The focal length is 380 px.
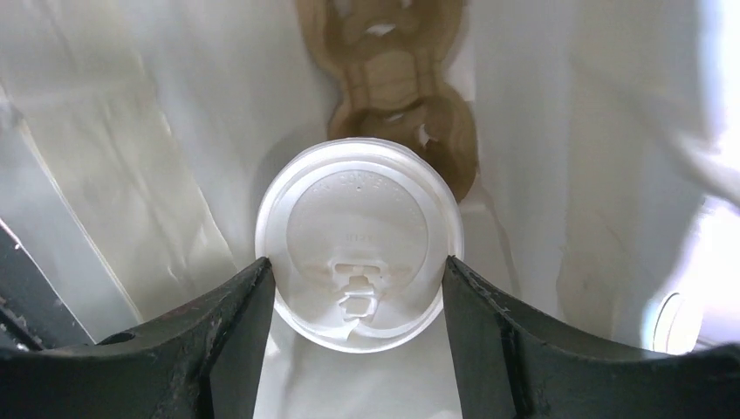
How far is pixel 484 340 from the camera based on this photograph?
95 millimetres

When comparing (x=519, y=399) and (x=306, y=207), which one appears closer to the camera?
(x=519, y=399)

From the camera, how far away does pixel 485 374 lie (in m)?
0.095

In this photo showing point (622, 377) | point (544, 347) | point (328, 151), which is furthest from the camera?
point (328, 151)

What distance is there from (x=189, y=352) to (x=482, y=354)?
0.069m

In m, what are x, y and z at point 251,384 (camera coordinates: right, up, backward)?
(-0.035, -0.051, -0.111)

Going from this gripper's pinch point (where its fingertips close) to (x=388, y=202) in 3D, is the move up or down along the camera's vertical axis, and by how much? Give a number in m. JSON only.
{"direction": "up", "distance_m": 0.024}

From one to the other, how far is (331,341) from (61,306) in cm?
21.0

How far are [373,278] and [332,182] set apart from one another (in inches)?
1.69

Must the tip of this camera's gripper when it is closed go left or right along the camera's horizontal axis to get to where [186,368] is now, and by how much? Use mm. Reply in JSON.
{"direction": "left", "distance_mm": 31}

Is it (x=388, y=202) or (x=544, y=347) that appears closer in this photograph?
(x=544, y=347)

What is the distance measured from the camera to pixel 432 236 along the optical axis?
146mm

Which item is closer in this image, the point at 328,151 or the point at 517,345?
the point at 517,345

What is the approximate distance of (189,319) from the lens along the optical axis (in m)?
0.084

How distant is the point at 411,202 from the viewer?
0.143 meters

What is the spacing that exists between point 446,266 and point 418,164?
39mm

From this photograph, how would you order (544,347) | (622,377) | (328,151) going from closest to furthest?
(622,377), (544,347), (328,151)

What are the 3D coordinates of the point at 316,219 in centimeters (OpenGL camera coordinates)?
(-2.1, -0.3, -14.7)

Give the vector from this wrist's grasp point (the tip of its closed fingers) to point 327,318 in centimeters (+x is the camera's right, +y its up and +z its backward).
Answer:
(-1.4, -2.3, -0.6)

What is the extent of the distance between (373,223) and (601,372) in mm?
104

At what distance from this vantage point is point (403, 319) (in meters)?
0.155

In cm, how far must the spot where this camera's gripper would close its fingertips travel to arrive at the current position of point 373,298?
1.7

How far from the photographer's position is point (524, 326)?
8.2 centimetres

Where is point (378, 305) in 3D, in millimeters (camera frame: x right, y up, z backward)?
(3, -39, -156)

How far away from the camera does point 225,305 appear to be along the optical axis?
95 millimetres

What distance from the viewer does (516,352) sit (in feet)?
0.249
